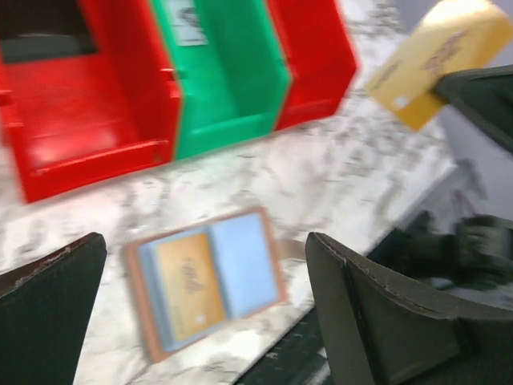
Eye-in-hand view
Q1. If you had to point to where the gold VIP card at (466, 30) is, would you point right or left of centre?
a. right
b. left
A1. a

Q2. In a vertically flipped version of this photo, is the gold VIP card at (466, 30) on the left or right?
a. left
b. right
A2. b

